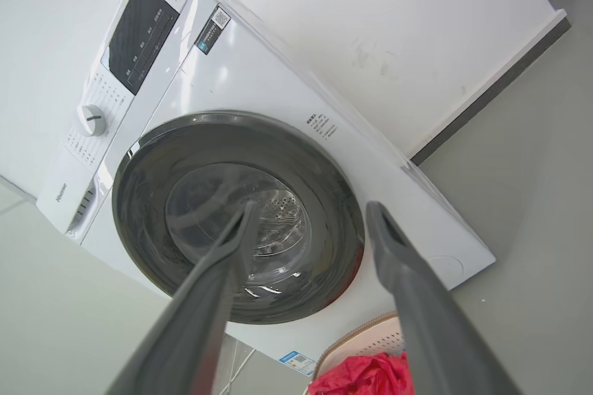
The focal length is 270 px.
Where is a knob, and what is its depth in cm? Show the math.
Pixel: (91, 118)
Endpoints: (90, 104), (95, 135)
Size in pixels = sqrt((95 - 90)**2 + (135 - 104)**2) = 31 px
Actual size ~ 5.3 cm
Distance from the camera = focal length * actual size / size in pixels = 270 * 5.3 / 31 = 46.2 cm
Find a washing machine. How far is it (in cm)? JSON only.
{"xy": [213, 129], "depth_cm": 41.6}
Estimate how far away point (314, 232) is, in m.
0.53
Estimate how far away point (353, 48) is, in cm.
90.9
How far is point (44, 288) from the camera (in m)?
1.07
